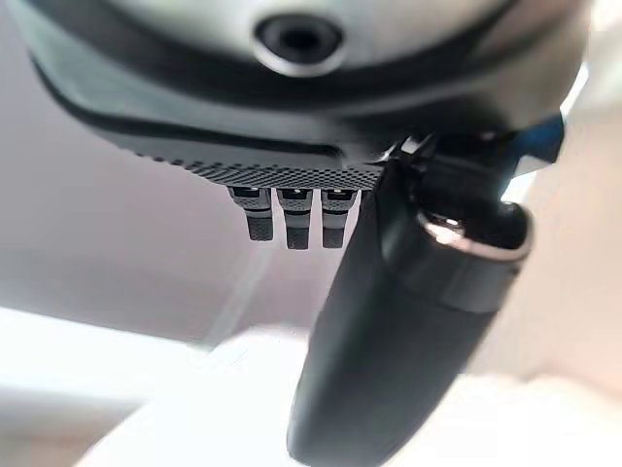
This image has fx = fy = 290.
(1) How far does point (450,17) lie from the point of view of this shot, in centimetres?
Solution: It's about 4 centimetres away.
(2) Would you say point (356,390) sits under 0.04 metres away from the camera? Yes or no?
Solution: No.
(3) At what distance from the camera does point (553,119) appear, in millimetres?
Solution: It's 57 millimetres away.
